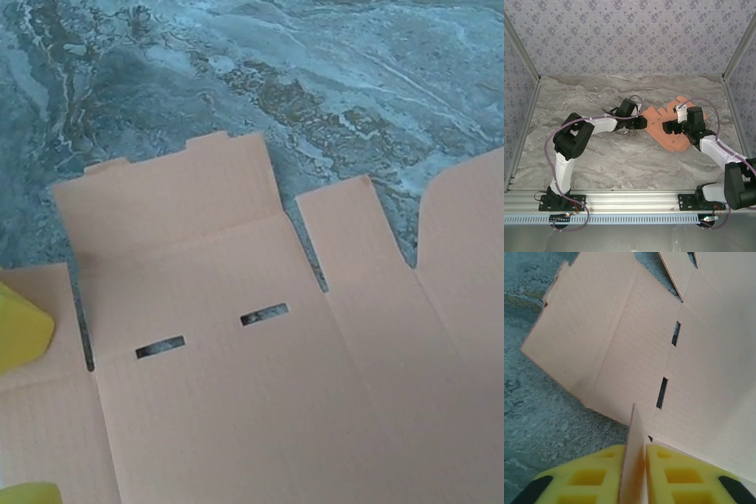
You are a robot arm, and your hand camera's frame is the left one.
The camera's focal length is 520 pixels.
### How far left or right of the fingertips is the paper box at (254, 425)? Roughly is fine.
1 centimetre left

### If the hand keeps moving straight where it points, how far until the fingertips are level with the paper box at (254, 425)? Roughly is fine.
9 centimetres

